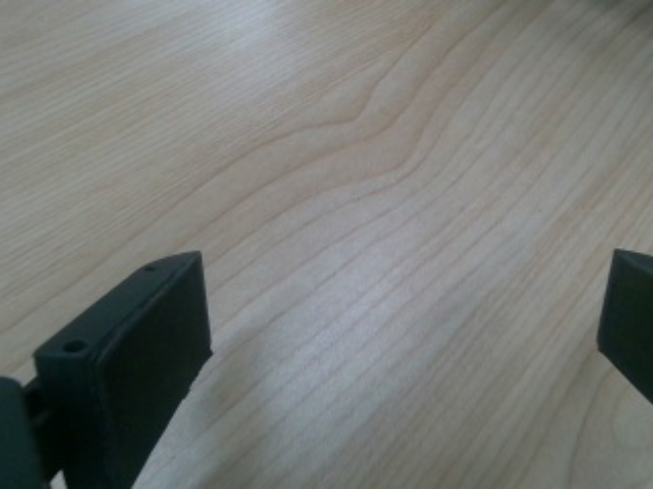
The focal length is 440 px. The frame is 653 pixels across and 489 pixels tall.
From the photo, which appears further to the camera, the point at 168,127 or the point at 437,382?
the point at 168,127

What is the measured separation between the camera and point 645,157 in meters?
0.14

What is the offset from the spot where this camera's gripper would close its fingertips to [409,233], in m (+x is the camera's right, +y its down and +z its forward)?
(0.008, -0.011, 0.019)

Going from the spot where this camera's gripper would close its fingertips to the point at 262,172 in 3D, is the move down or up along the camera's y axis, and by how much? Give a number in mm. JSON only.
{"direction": "up", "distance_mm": 31}

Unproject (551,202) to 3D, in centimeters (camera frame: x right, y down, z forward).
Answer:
(7.1, -1.3, 13.5)

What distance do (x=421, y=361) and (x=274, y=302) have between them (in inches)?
1.67

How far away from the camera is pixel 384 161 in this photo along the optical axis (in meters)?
0.14

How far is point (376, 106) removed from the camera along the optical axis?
0.507 feet

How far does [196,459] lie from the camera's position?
4.16 inches

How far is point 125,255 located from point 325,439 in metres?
0.08

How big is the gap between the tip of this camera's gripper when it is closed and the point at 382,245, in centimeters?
1.9

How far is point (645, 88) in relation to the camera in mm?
157

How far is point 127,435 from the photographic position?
66 millimetres

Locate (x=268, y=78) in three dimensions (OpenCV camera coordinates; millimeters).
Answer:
(-21, -60, 162)

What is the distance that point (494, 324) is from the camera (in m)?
0.12

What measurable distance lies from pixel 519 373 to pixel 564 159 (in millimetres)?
75

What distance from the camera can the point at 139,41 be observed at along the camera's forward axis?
172 mm

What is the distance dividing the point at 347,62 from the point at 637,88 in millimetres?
109

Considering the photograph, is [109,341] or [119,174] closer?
[109,341]

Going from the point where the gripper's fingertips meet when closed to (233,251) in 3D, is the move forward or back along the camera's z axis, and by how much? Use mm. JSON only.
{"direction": "forward", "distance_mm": 18}

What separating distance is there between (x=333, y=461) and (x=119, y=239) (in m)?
0.09

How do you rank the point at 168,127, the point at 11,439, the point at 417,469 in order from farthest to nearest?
1. the point at 168,127
2. the point at 417,469
3. the point at 11,439

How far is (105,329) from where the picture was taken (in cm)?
6.5

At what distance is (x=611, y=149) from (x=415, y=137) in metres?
0.07

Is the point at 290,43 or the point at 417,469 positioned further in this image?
the point at 290,43

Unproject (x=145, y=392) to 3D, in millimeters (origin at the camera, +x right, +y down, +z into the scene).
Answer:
(-28, 23, 70)

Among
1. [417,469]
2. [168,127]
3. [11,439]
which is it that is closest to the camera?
[11,439]
